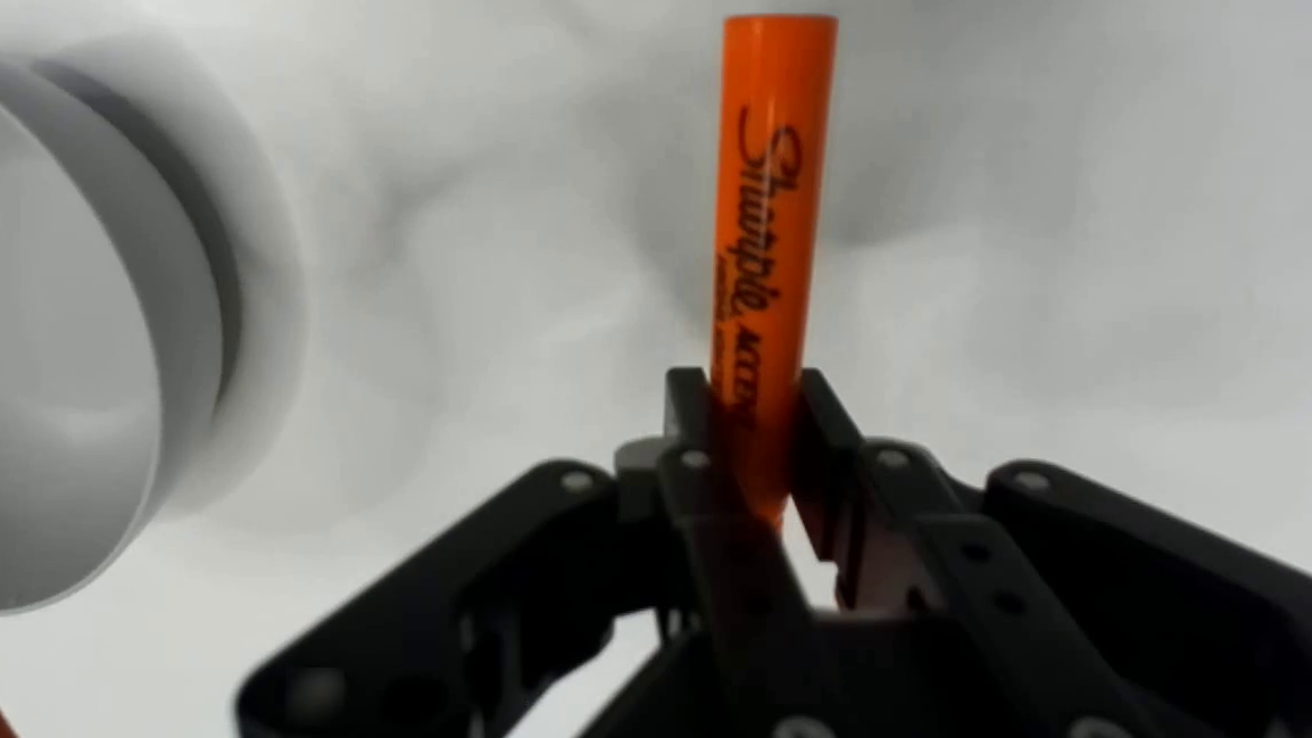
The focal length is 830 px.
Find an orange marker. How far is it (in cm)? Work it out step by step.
Location: (773, 207)
Edges: (715, 266), (809, 274)
Apparent span = √((809 − 715)² + (274 − 266)²) = 94 px
Real span ≈ 1.6 cm
Depth = focal length × real span ÷ apparent span = 830 × 1.6 ÷ 94 = 14.1 cm
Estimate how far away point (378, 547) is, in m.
0.30
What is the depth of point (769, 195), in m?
0.14
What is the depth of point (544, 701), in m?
0.31
